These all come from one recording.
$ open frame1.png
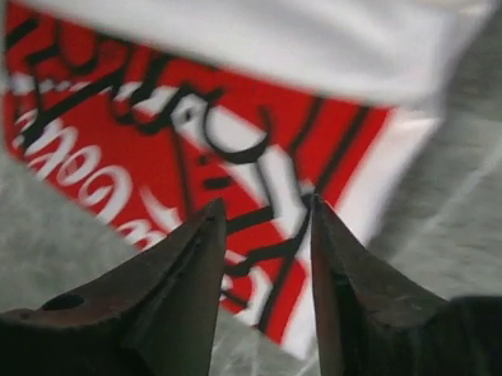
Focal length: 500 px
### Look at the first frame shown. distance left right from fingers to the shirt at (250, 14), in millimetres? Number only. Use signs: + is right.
-9

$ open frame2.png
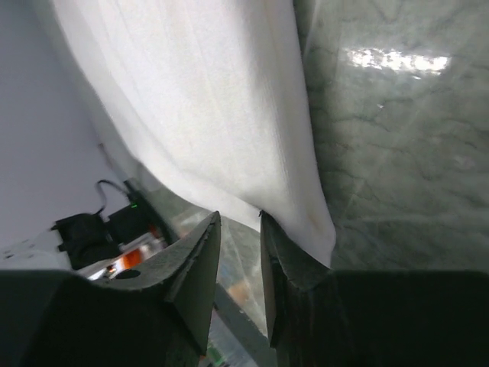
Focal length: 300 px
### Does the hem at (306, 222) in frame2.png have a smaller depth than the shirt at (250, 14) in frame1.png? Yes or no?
yes

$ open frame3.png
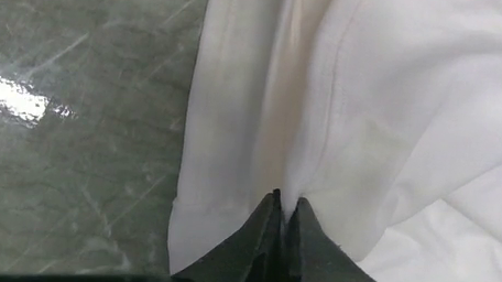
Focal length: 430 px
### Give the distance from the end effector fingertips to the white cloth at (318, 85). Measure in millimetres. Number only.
61

